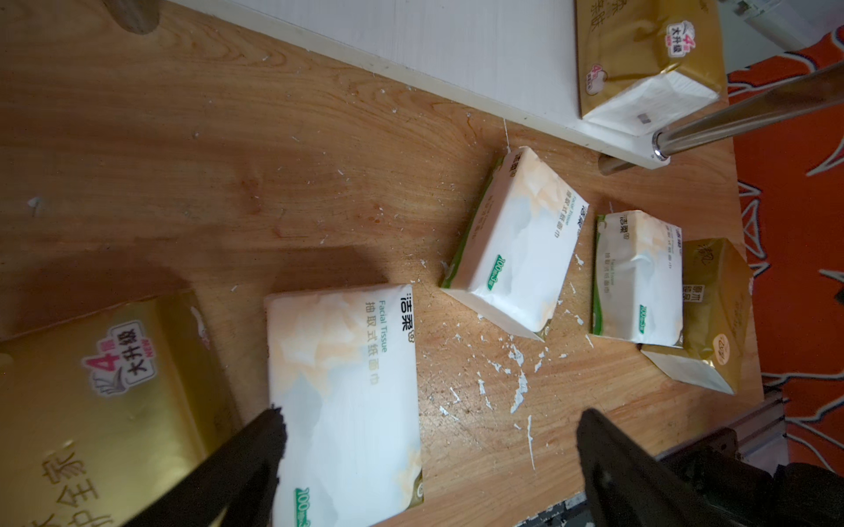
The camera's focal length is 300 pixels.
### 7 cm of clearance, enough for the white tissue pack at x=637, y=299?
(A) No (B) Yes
A

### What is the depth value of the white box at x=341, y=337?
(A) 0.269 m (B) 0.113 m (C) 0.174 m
C

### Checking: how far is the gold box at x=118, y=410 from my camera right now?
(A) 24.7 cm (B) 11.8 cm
B

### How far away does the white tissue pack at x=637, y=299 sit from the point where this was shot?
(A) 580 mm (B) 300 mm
B

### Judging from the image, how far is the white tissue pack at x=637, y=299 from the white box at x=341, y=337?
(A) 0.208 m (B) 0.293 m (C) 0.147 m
B

